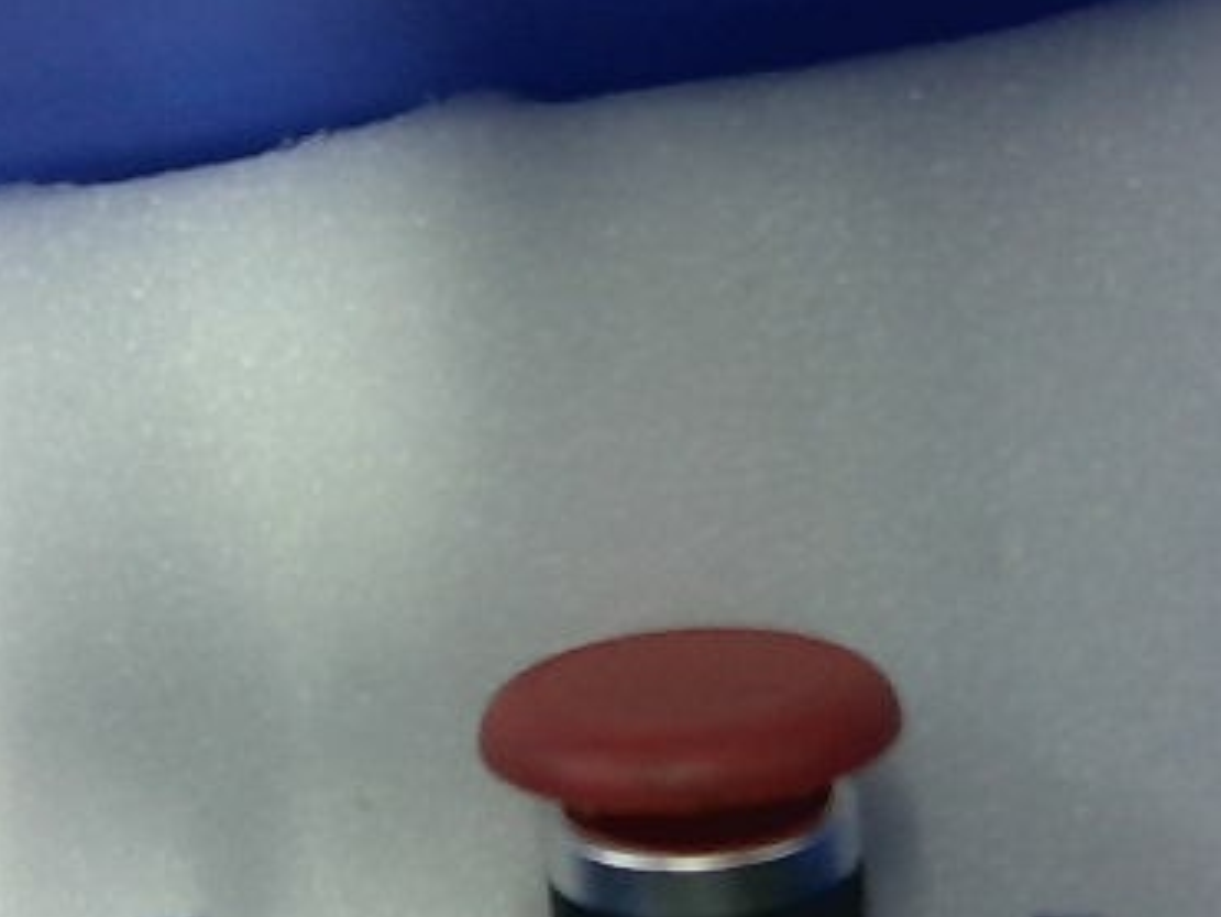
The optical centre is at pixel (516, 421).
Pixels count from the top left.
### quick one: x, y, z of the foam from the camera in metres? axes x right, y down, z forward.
(-0.035, 0.007, 0.162)

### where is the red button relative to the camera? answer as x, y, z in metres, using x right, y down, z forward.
(0.013, 0.027, 0.130)

